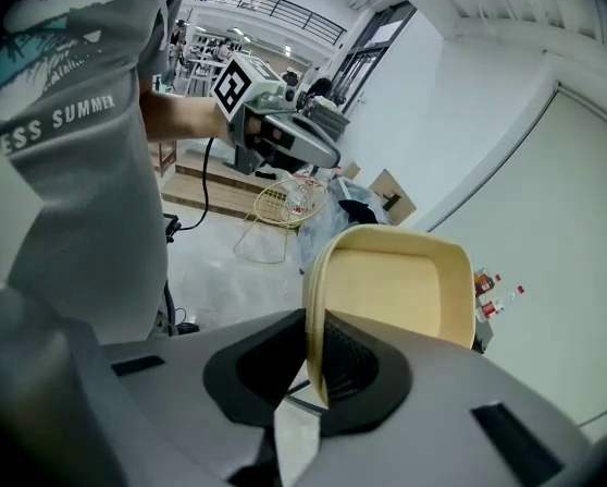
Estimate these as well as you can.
The camera's distance to pixel <321, 214> comes out to 133 centimetres.
The real-world distance between pixel <276, 302> and pixel <392, 196> is approximately 125 centimetres.
Between pixel <359, 126> and pixel <276, 302>, the one that lies farther from the camera is pixel <359, 126>.
Of pixel <392, 196> and pixel <289, 183>, the one nearer the lens is pixel <392, 196>.
The vector from pixel <438, 148> to pixel <289, 183> has a length of 135 centimetres.
From the viewpoint of this photo, pixel <369, 160> is 165 centimetres away.
The distance between the lens and pixel <438, 148> is 90 centimetres.
